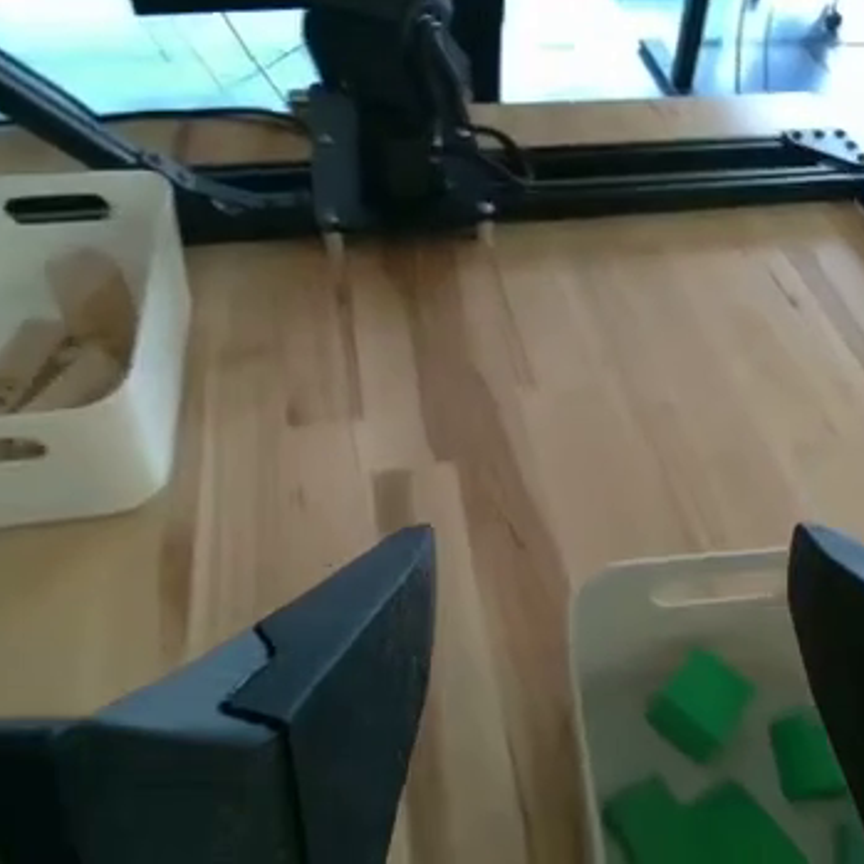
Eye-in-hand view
- The stray wood block at (92,372) sits on which side of the fingers, left or right?
- left
- Alignment to the green cube at (704,699), two components please: lateral and vertical. In centimetres, please. Round it. Write numbers in words.
- right: five centimetres; down: sixteen centimetres
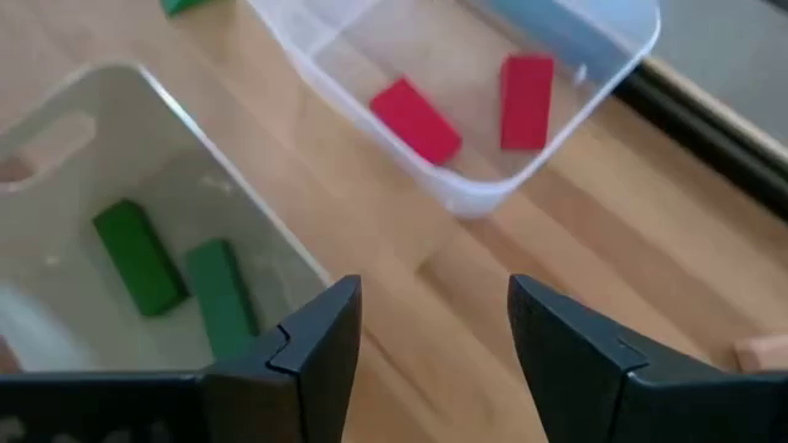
- The green block at (136,247) sits on which side of the fingers, left or right?
- left
- Alignment to the red bar block at (400,106), two components please: lateral and vertical. In centimetres, please. Round it. Write numbers in words.
- left: one centimetre; up: four centimetres
